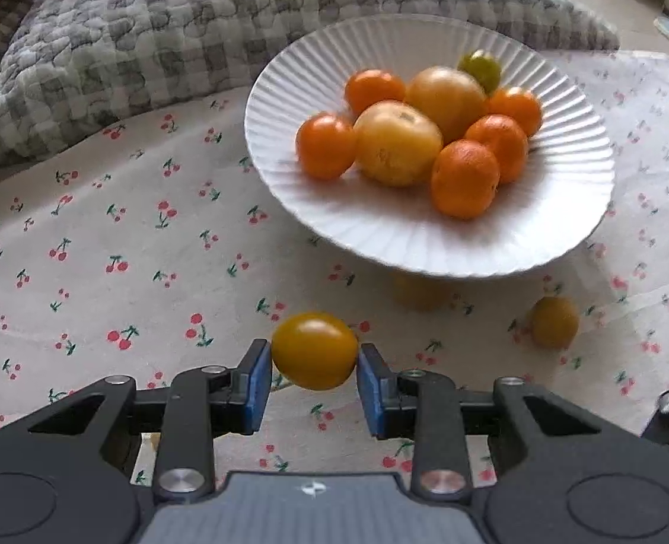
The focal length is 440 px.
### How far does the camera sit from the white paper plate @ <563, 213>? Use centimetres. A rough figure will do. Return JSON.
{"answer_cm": 20}

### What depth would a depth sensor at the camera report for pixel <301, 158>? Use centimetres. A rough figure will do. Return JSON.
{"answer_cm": 21}

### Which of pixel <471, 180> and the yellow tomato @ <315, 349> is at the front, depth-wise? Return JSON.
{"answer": "yellow tomato @ <315, 349>"}

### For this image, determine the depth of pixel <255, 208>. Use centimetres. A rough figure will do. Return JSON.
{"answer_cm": 24}

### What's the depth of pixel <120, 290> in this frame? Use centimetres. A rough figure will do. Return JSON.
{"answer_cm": 22}

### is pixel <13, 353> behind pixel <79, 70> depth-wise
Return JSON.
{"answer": false}

